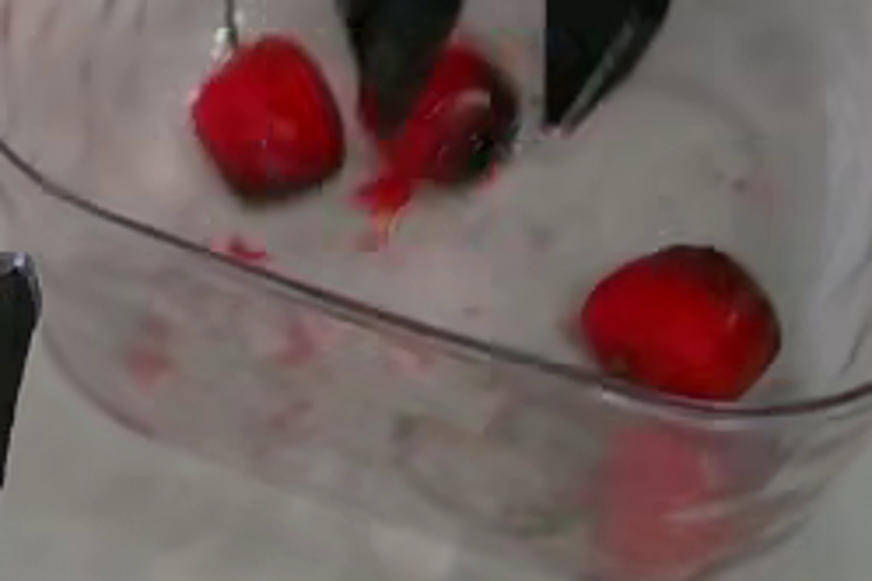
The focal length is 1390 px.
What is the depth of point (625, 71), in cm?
26.6
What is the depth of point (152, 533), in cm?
22.8
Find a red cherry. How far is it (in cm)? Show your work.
Location: (264, 117)
Edge pixels: (234, 53), (303, 191)
Span in the image = sqrt((303 - 234)**2 + (191 - 53)**2) = 154 px
Real span ~ 3.1 cm
Distance from the camera = focal length * real span / span in the image = 1390 * 3.1 / 154 = 28.0 cm
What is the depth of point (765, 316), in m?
0.245
